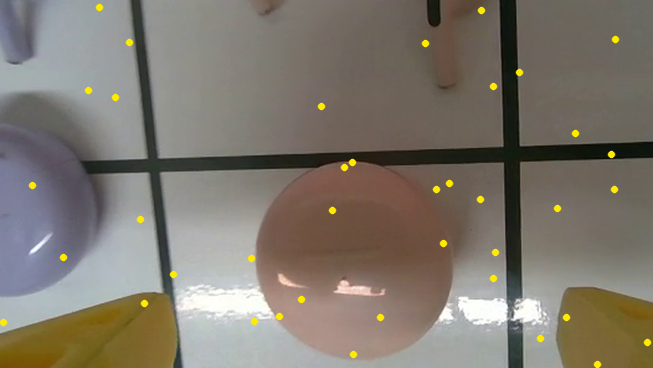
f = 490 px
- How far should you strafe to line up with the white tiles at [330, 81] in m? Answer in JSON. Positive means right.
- {"right_m": -0.009}
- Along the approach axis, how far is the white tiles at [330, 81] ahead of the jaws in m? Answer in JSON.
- {"value_m": 0.054}
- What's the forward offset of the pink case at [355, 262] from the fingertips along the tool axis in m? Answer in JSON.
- {"value_m": 0.023}
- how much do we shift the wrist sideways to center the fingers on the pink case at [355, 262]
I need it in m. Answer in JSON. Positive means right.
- {"right_m": -0.002}
